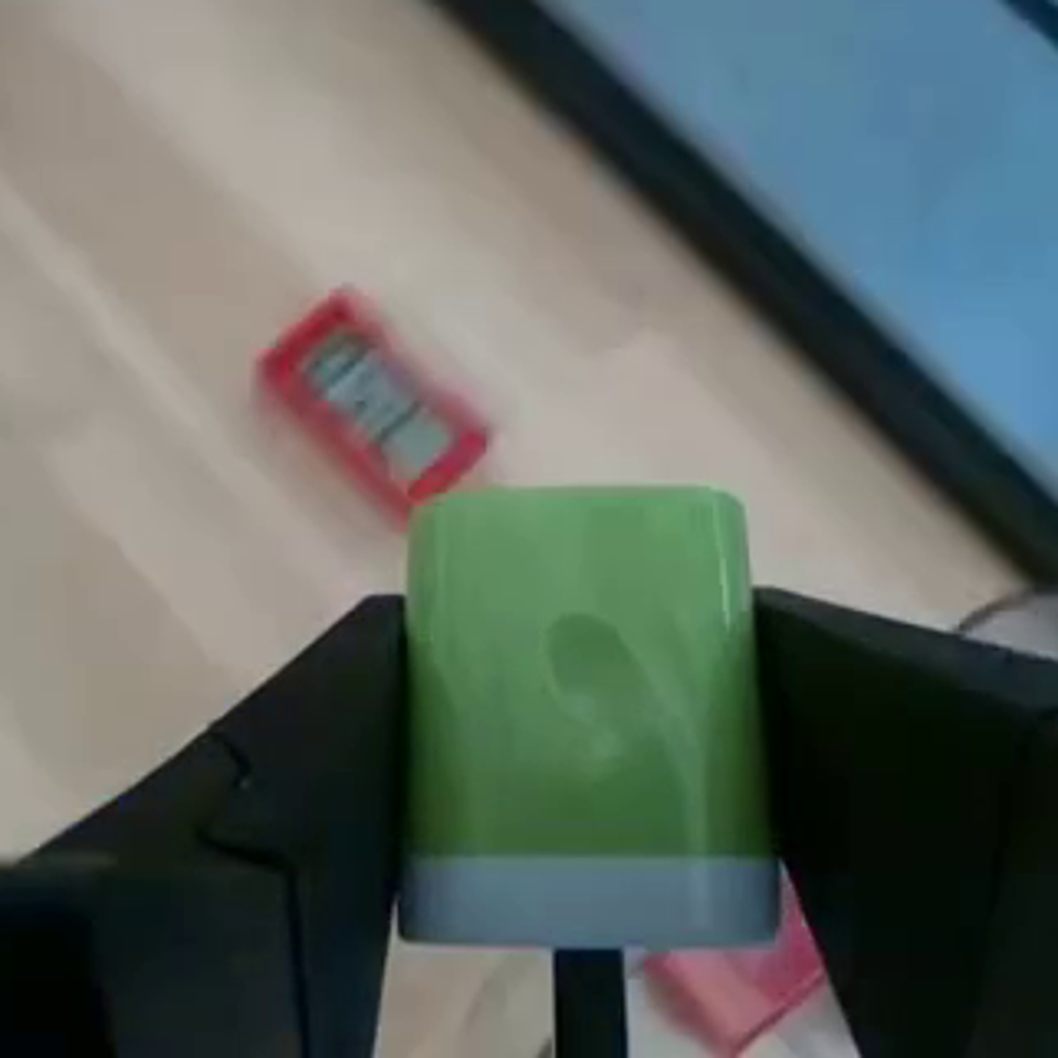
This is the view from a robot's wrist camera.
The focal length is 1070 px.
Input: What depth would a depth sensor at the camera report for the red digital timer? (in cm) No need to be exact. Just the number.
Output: 30
